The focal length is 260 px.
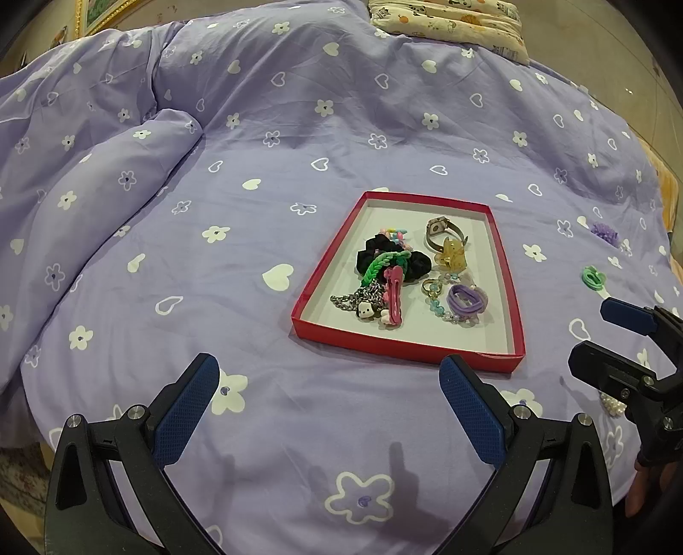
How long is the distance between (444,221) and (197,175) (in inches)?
20.61

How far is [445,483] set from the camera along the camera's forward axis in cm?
12.3

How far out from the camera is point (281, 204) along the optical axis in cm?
41.9

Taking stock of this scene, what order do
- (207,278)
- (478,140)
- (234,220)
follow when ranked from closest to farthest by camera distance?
(207,278), (234,220), (478,140)

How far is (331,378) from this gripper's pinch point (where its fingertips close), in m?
0.087

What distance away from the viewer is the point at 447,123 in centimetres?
48.5

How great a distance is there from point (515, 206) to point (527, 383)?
14.13 inches

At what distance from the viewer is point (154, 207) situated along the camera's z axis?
0.453 m

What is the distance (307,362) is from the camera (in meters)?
0.220

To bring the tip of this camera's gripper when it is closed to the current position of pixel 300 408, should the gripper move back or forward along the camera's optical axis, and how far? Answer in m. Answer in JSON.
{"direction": "forward", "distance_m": 0.055}

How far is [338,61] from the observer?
433mm

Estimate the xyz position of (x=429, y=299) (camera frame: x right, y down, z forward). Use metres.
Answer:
(0.106, 0.021, 0.266)

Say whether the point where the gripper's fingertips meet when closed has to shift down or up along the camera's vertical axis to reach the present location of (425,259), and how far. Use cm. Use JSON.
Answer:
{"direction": "up", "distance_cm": 5.9}

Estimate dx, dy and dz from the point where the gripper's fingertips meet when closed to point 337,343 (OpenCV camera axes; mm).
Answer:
(7, 20, 98)

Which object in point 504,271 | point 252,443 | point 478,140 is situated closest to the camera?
point 252,443

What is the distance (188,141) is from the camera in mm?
535

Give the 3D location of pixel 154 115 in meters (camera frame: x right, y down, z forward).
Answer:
(-0.520, -0.489, 0.535)

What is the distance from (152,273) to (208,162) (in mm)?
357

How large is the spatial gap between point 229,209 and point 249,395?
0.329 meters

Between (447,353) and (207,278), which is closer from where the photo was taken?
(447,353)

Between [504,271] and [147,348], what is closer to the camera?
[147,348]

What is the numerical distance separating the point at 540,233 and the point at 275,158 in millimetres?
544

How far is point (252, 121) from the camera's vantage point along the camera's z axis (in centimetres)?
53.3

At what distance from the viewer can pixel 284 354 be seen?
8.97 inches

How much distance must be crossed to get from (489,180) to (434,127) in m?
0.173

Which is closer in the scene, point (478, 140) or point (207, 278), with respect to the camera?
point (207, 278)

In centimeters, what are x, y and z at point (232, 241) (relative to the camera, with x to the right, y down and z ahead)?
(-13.8, -5.6, 35.6)
